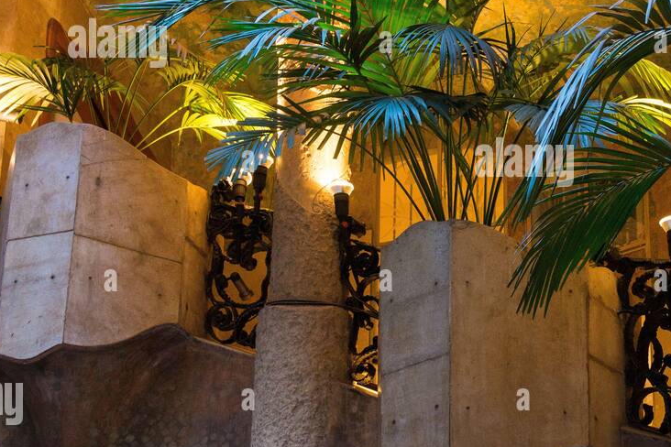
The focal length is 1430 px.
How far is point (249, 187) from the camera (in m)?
7.598
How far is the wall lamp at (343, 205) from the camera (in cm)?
696.1
